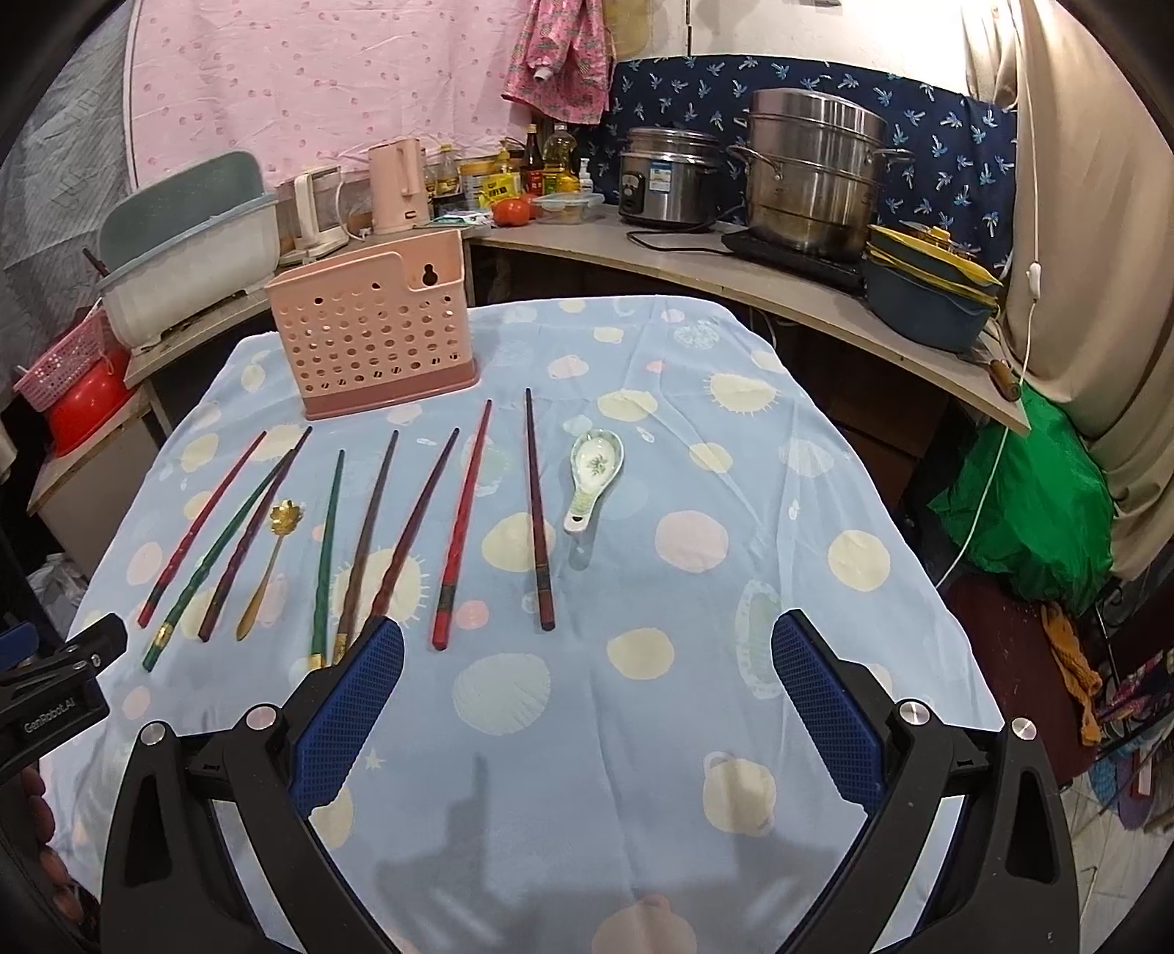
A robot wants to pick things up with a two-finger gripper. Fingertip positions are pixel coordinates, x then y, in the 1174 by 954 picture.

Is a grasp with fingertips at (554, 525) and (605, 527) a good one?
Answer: Yes

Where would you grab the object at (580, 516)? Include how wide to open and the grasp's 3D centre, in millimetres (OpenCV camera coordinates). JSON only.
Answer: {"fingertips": [[554, 516], [609, 519]], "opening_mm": 34, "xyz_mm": [-6, 15, 283]}

